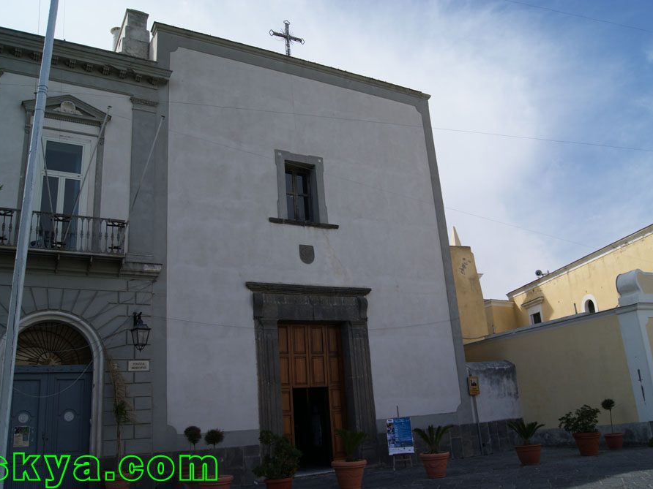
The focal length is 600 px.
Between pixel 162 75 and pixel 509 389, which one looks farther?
pixel 509 389

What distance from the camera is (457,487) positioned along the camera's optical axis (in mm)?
9487

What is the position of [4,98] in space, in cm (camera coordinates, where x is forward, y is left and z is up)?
(1111, 595, 271)

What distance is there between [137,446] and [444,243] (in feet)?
29.7

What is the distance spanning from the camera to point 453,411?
14.3 meters

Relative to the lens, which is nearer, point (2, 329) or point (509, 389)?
point (2, 329)

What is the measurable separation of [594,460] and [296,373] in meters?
6.13

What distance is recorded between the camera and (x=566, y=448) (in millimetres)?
14225

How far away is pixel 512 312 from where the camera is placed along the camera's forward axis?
100ft

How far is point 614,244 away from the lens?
77.0 ft

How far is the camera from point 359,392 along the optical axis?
43.0ft

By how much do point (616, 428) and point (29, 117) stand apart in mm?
14081

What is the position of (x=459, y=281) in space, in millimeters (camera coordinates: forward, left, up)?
(22373, -4987, -1401)

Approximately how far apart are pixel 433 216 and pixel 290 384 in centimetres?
606

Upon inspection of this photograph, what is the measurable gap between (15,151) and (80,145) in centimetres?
116

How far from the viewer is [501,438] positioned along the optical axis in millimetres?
14879

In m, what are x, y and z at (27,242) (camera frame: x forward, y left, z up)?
(7.84, 3.90, 0.03)

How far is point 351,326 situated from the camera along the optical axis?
532 inches

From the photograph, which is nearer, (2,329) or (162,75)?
(2,329)

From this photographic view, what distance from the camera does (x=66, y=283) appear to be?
10663 mm

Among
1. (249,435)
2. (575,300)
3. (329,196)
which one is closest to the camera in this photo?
(249,435)

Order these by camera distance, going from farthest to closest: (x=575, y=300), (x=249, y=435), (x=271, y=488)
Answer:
(x=575, y=300) > (x=249, y=435) > (x=271, y=488)

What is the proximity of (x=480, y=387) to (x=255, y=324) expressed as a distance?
635 centimetres
